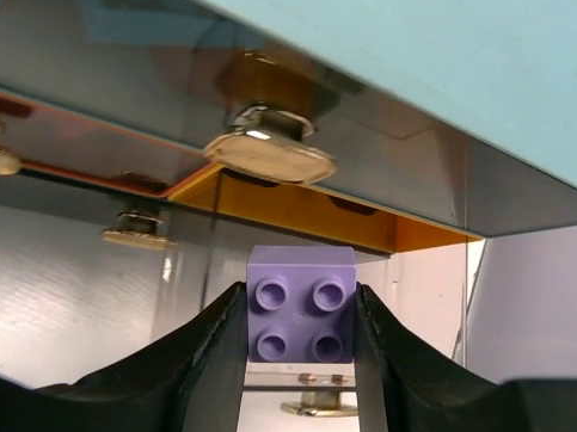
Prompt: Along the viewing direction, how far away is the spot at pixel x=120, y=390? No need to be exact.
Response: 7 cm.

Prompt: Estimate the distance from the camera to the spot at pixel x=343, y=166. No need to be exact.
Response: 18 cm.

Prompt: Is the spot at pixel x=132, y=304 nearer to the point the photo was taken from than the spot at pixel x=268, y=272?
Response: No.

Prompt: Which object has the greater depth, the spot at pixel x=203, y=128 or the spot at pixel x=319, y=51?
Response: The spot at pixel x=203, y=128.

